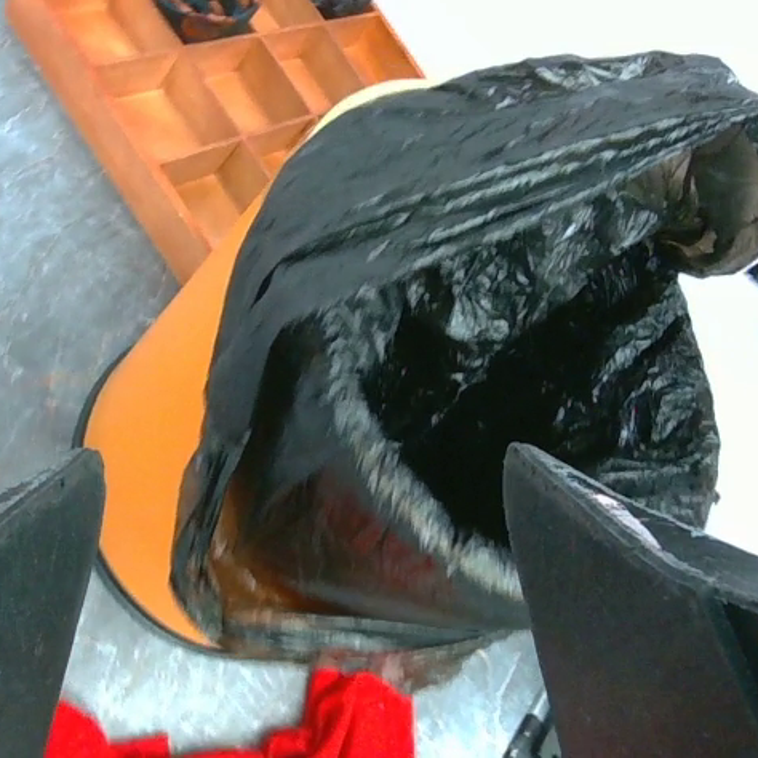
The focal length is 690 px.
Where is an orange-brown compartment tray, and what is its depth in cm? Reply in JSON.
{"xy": [192, 114], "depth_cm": 54.8}
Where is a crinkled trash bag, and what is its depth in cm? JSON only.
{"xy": [456, 319], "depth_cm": 21.8}
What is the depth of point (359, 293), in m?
0.187
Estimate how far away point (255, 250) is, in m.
0.211
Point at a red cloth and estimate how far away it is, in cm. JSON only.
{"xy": [357, 710], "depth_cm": 43.7}
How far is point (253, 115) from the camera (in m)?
0.601
